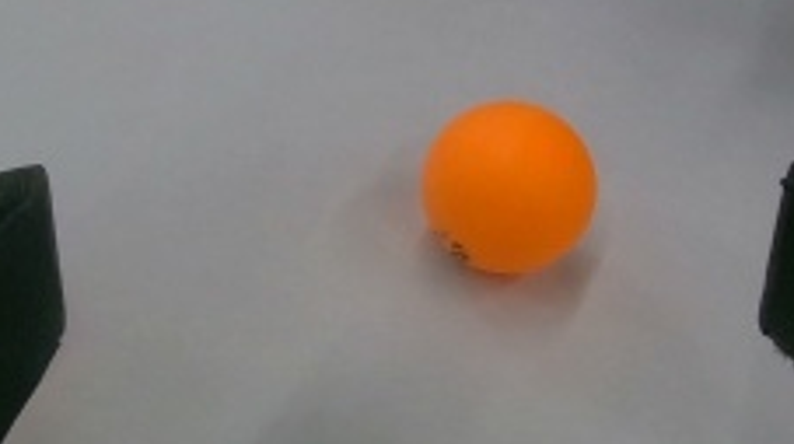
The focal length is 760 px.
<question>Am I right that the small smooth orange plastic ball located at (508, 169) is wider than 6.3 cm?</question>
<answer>no</answer>
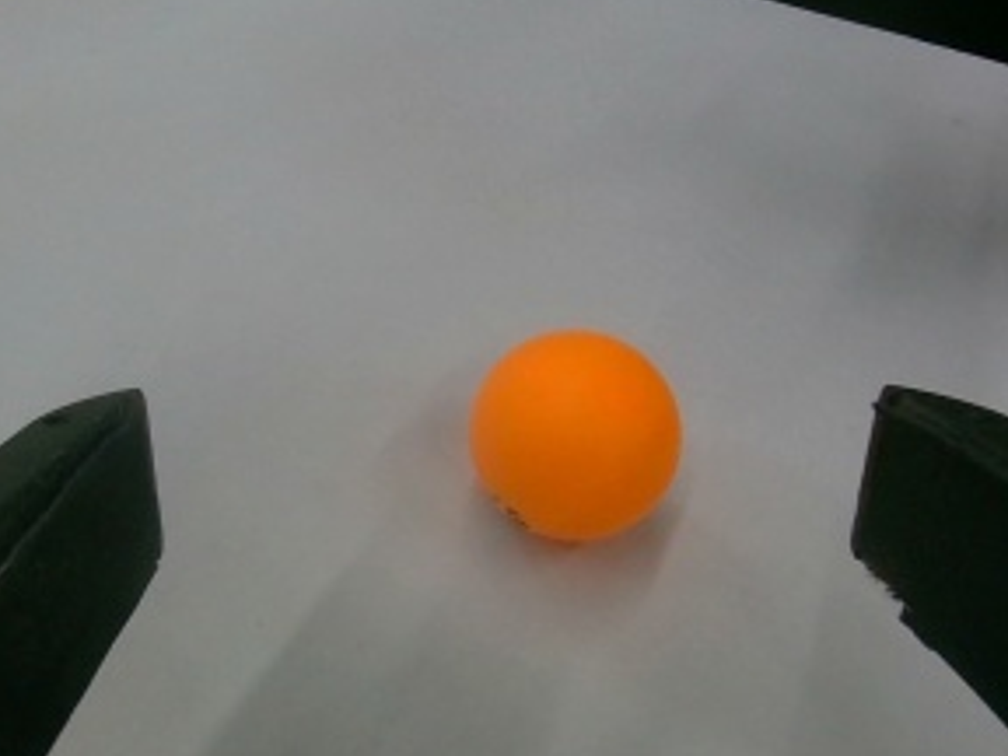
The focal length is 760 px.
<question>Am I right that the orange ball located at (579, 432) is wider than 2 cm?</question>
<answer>yes</answer>
